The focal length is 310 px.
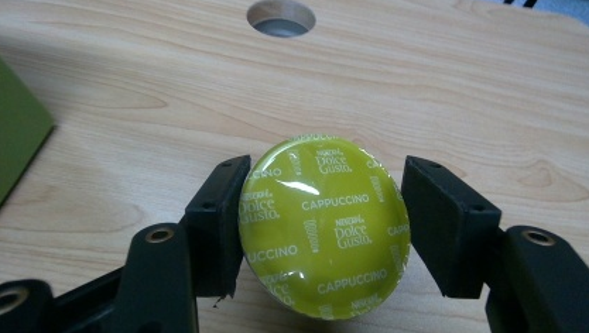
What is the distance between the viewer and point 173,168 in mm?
147

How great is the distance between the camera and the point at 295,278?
0.074 meters

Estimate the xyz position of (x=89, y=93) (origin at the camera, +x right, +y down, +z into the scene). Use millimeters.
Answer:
(-112, -40, 167)

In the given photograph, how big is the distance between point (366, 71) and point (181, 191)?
135 millimetres

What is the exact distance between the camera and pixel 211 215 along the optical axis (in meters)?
0.066

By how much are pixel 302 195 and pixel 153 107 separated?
124 millimetres

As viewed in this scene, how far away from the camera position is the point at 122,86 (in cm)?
17.3

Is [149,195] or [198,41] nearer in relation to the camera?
[149,195]

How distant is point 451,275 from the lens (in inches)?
2.79

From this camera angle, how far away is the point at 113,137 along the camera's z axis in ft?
0.503

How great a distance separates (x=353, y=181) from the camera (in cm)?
8.1

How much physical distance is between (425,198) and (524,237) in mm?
25

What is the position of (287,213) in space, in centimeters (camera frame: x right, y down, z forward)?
(-0.2, 1.2, 7.7)

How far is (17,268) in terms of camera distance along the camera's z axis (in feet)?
0.384

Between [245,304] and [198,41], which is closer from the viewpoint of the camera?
[245,304]

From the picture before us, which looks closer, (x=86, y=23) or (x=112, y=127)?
(x=112, y=127)

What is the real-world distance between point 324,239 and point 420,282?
7.6cm

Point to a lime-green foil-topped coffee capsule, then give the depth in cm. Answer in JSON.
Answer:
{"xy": [325, 241], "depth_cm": 7.5}
